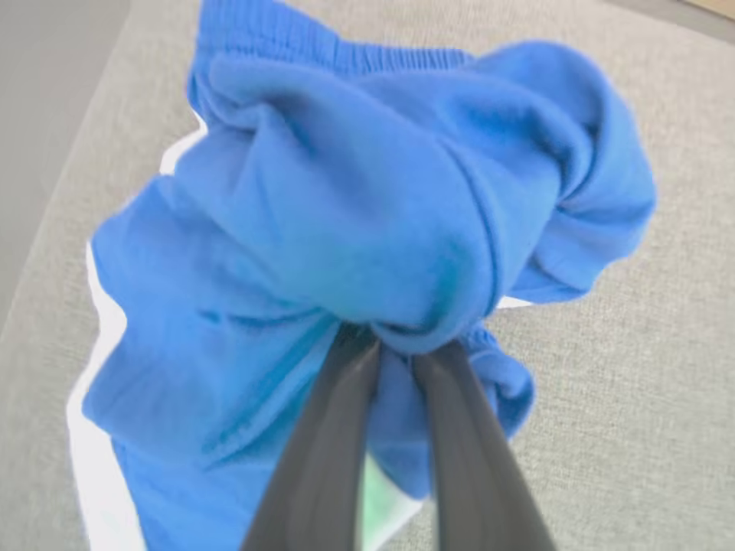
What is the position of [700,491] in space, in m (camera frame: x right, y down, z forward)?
(0.147, 0.096, 0.155)

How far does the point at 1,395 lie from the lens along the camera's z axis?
179mm

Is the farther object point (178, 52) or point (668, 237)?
point (178, 52)

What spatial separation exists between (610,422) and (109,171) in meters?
0.264

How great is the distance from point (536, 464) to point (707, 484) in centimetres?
7.9

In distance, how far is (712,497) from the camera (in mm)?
155

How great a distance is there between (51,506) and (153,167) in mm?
165

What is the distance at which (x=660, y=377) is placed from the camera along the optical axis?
0.520 ft

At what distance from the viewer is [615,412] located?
0.158m

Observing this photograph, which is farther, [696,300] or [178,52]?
[178,52]

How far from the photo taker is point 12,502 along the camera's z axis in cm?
17.3

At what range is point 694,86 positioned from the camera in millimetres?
175

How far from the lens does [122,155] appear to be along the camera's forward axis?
18.6cm

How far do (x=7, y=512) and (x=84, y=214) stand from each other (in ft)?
0.481

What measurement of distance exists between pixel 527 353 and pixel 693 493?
0.318 ft

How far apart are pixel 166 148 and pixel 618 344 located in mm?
230

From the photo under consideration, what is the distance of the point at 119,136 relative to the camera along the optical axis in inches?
7.41

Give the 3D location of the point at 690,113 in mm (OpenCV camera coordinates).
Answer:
(162, -81, 172)

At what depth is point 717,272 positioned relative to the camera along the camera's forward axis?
162mm

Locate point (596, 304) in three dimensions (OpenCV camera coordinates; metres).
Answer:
(0.102, 0.013, 0.162)
